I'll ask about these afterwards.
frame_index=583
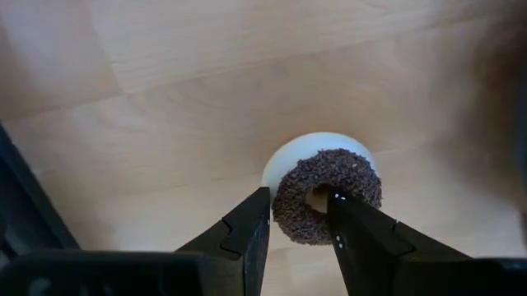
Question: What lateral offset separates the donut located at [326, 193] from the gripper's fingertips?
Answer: Should be 1.3 centimeters to the right.

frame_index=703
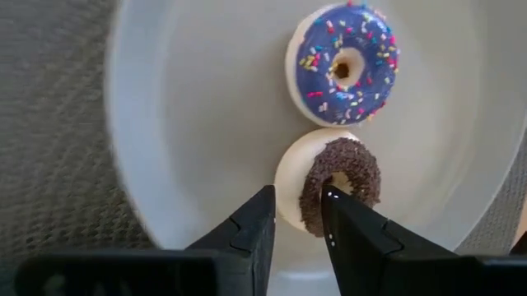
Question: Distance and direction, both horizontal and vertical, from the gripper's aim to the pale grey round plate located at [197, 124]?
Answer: Adjust 4.0 centimeters to the left and 2.7 centimeters up.

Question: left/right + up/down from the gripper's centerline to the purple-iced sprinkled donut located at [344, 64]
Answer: Go 2.3 centimeters to the right and 5.1 centimeters up.

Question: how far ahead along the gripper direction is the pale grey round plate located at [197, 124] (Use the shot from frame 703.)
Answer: Approx. 1.5 centimeters.

